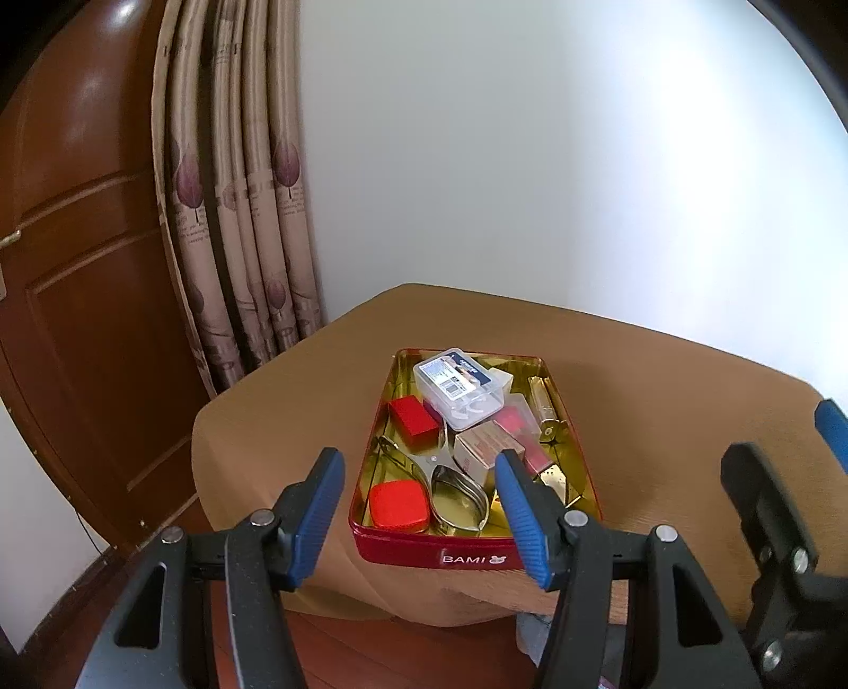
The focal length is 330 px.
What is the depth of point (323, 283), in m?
1.03
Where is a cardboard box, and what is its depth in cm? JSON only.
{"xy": [480, 448], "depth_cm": 26.9}
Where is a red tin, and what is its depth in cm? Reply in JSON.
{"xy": [477, 559], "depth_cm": 20.5}
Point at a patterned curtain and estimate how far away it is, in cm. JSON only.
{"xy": [239, 212], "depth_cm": 70.8}
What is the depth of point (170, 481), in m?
0.82
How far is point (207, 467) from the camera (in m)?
0.39
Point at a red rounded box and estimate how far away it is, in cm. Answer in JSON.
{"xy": [399, 505], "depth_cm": 25.2}
